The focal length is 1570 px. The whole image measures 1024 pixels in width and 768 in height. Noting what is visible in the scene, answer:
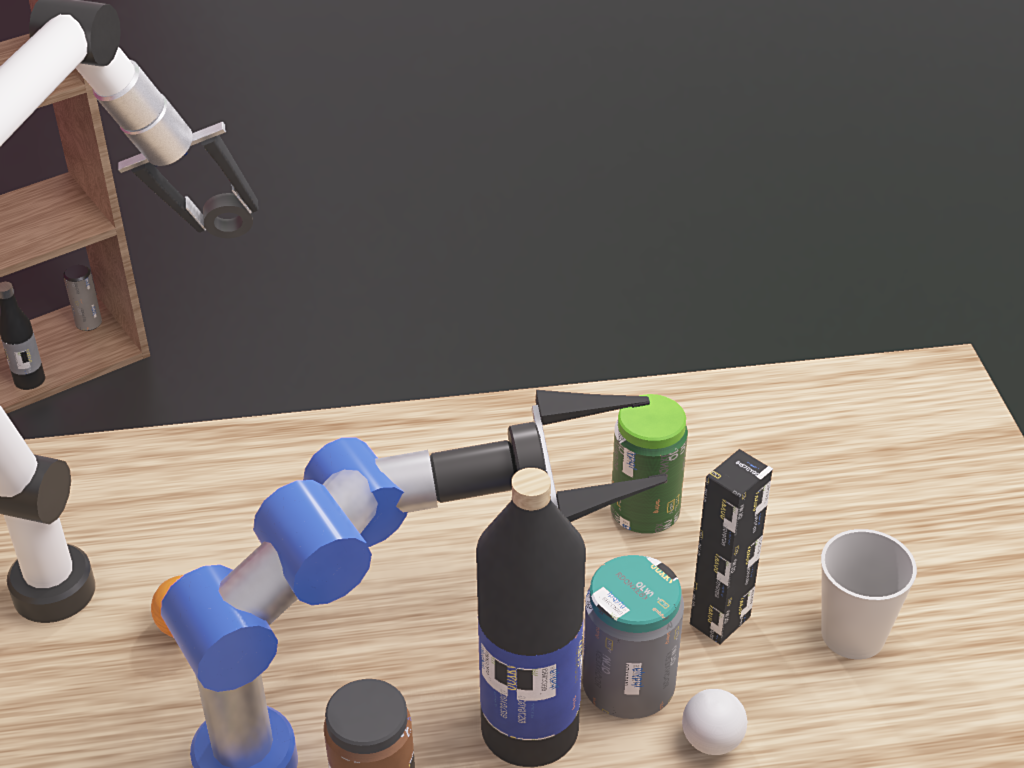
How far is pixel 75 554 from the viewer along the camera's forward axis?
151.4 centimetres

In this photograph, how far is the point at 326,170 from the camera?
362.3cm

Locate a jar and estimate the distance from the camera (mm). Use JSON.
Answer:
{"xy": [368, 727], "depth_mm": 1222}

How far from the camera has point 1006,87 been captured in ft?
12.736

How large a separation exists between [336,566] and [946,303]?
2.297 metres

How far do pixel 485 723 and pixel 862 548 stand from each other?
38.7cm

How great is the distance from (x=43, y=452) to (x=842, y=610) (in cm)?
84.9

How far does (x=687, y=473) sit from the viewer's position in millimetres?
1642

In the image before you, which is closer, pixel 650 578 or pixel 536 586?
pixel 536 586

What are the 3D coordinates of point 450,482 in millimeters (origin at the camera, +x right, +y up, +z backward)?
(-54, -87, -1384)

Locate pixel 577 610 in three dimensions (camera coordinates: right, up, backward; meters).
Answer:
(0.053, -0.183, -1.264)

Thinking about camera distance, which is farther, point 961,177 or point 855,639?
point 961,177

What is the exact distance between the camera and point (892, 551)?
56.73 inches

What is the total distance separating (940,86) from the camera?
3887 millimetres

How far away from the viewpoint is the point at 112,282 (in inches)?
121.99

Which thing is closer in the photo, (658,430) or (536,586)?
(536,586)

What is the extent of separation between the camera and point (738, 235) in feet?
11.245

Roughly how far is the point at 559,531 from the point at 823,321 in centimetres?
209.2
